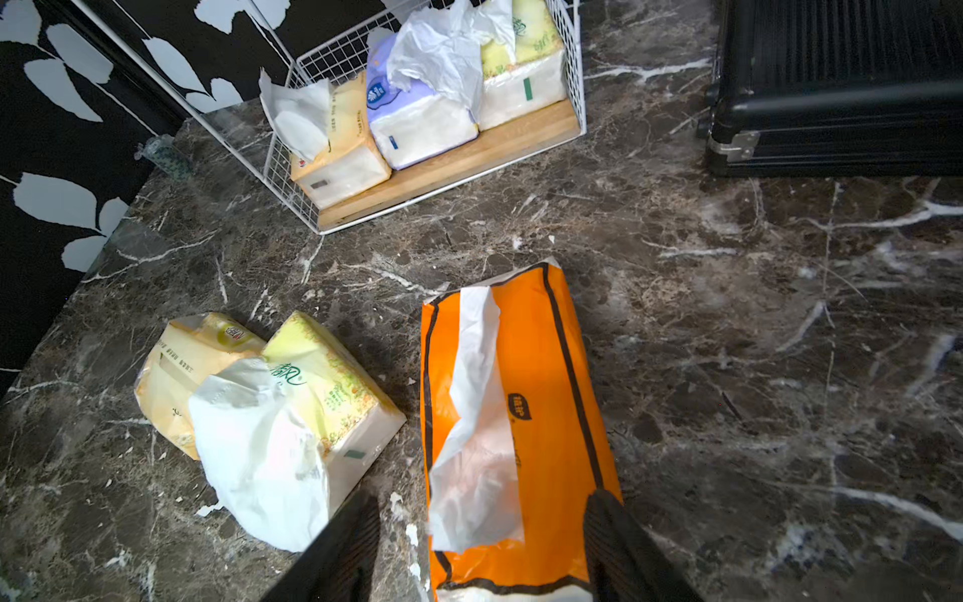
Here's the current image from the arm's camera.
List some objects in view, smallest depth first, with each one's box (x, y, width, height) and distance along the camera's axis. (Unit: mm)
yellow tissue pack: [261, 312, 144, 196], 223 mm
yellow tissue pack: [135, 313, 130, 147], 292 mm
yellow tissue pack: [477, 0, 90, 130], 320 mm
yellow tissue pack: [290, 72, 101, 138], 334 mm

